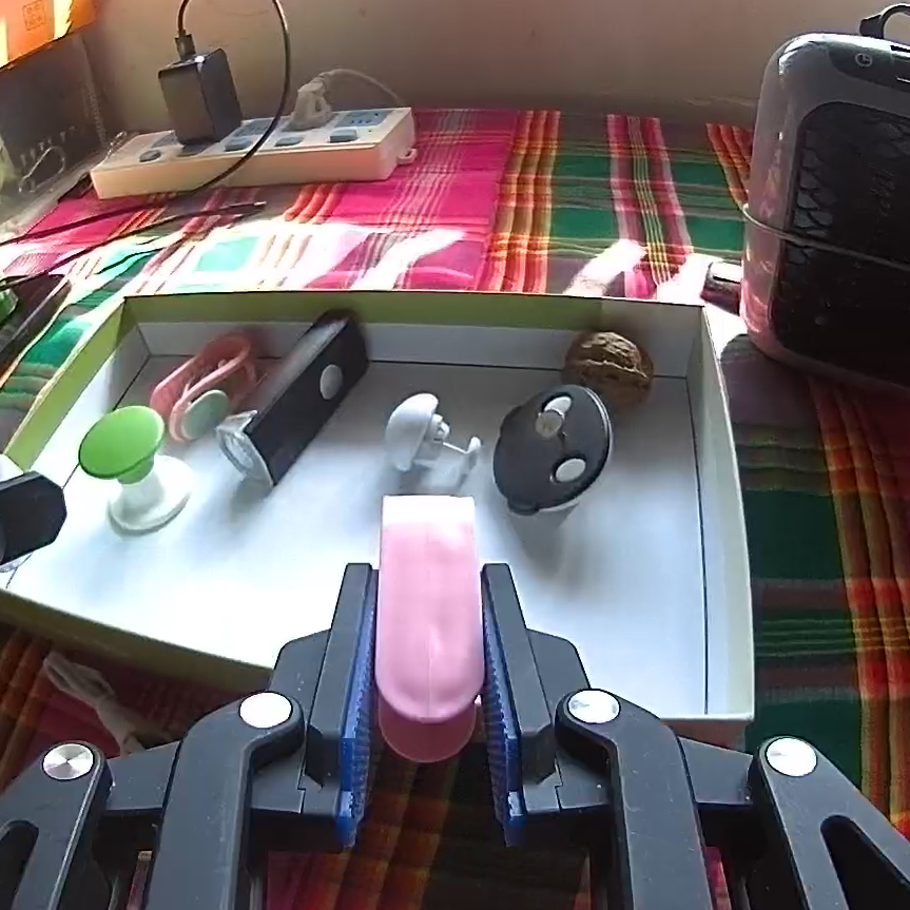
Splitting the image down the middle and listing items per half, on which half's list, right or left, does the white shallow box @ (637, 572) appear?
Right
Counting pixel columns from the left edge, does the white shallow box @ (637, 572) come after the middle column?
Yes
